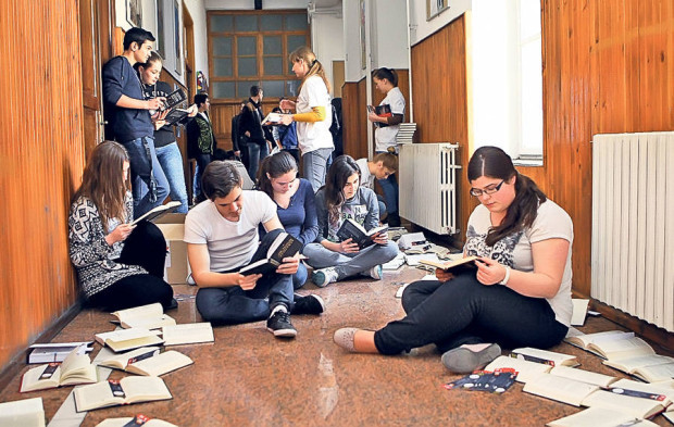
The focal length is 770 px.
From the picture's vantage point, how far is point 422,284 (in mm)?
3256

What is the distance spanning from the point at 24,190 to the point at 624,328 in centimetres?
259

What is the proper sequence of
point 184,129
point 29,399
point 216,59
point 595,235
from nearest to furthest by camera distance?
1. point 29,399
2. point 595,235
3. point 184,129
4. point 216,59

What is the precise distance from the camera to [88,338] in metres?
3.46

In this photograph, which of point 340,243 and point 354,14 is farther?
point 354,14

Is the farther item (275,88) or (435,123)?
(275,88)

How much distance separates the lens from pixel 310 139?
570cm

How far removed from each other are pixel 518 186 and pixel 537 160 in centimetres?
206

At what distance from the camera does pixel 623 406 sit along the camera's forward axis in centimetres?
224

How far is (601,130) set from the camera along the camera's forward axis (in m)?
3.44

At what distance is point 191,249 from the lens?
3609 millimetres

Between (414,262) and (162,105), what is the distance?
6.62 feet

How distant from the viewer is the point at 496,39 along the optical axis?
544 cm

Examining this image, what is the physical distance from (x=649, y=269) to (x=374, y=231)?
6.24 ft

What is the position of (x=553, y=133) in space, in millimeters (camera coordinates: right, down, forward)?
(1123, -417, 3998)

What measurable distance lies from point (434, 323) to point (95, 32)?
10.8 ft

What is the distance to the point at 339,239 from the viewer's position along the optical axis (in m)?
4.89

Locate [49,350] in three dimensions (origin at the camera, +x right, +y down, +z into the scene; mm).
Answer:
(-1165, 555, 3127)

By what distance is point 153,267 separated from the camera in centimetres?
425

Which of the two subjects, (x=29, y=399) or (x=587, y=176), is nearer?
(x=29, y=399)

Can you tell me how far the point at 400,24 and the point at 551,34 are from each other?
4.78m

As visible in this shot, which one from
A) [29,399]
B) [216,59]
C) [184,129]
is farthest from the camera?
[216,59]

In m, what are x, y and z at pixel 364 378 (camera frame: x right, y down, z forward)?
(0.10, 0.58, 2.69)
